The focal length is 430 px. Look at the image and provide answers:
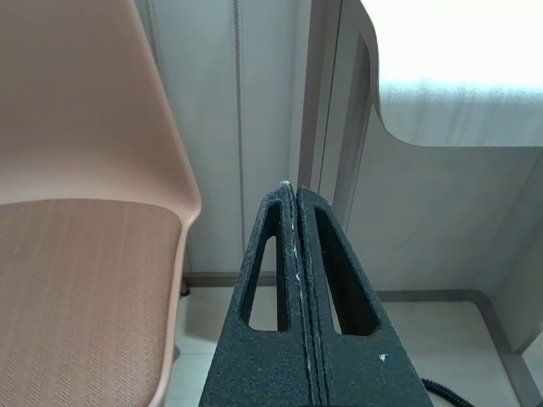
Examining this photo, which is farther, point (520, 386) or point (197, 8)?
point (520, 386)

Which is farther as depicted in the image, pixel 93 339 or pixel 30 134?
pixel 30 134

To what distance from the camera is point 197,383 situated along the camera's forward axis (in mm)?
901

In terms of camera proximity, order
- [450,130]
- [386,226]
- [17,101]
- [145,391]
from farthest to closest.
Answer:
1. [386,226]
2. [17,101]
3. [145,391]
4. [450,130]

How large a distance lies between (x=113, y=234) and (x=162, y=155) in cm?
12.2

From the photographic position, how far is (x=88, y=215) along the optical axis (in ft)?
1.861

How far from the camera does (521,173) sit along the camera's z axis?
781mm

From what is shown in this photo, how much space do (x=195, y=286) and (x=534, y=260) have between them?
2.521 feet

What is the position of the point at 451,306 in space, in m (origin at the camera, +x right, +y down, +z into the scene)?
(0.432, 0.249, 1.035)

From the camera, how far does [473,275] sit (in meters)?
1.020

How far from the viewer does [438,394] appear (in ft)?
2.930

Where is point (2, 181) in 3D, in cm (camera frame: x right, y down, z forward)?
(-37.8, -3.0, 58.5)

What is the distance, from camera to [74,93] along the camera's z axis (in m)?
0.516

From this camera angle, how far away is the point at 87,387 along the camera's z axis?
411 millimetres

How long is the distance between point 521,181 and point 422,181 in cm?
18.2

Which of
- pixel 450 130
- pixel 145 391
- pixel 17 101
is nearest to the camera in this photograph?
pixel 450 130

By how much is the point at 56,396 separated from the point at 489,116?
1.459ft

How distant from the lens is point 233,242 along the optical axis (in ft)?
3.252

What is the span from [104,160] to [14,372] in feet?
0.938

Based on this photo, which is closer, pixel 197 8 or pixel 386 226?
pixel 197 8

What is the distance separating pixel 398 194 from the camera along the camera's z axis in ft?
2.631

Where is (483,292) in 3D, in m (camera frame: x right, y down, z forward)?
(0.514, 0.218, 1.047)

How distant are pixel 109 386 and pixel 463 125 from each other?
0.387m
